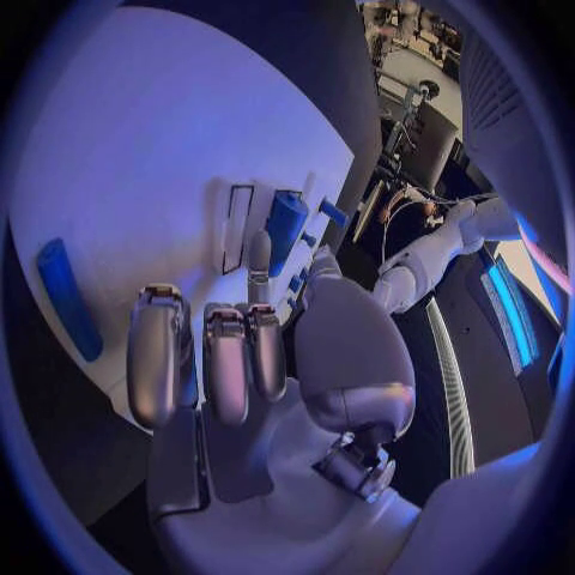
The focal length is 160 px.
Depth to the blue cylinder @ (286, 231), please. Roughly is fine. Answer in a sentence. The blue cylinder @ (286, 231) sits 12 cm from the camera.
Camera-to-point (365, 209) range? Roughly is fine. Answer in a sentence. The z-distance from the camera to point (365, 209) is 138 cm.
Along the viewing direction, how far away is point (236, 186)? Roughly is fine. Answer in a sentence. The camera depth at point (236, 186) is 9 cm.
